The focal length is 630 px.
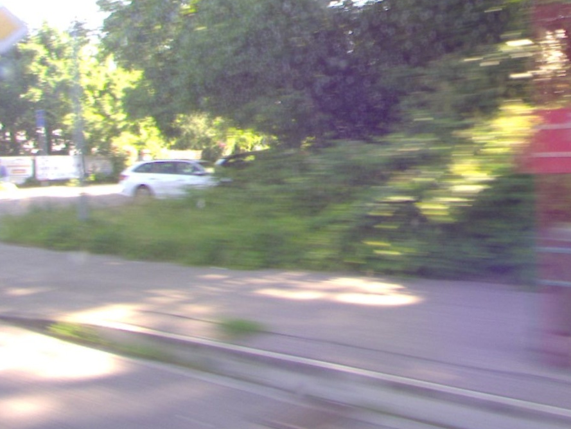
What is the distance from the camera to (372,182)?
971cm

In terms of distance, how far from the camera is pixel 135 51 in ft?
73.3

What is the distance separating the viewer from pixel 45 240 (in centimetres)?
1297

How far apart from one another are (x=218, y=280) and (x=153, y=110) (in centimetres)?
1489

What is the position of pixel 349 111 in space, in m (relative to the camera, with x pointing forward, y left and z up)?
(21.20, -2.19, 3.34)

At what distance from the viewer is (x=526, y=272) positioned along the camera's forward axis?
22.1ft

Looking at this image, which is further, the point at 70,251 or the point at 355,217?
the point at 70,251

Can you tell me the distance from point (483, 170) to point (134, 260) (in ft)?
19.1

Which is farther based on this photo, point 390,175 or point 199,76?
point 199,76

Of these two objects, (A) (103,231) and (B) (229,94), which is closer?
(A) (103,231)

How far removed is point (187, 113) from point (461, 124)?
41.9ft

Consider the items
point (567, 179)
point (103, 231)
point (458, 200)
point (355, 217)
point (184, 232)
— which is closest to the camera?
point (567, 179)

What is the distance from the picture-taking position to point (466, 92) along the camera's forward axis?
10689mm

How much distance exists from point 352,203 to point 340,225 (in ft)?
1.43

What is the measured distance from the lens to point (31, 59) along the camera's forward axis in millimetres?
34295

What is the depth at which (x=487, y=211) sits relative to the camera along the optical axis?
738 centimetres

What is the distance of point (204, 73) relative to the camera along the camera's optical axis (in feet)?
59.0

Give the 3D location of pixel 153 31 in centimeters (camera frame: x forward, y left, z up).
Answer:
(2231, 445, 605)

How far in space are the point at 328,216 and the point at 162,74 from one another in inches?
602

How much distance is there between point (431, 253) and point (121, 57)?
58.1ft

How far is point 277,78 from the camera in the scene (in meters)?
17.1

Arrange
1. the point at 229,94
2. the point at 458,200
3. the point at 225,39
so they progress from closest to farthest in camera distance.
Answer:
the point at 458,200 → the point at 225,39 → the point at 229,94

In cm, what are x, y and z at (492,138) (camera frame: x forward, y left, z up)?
(912, -313, 109)
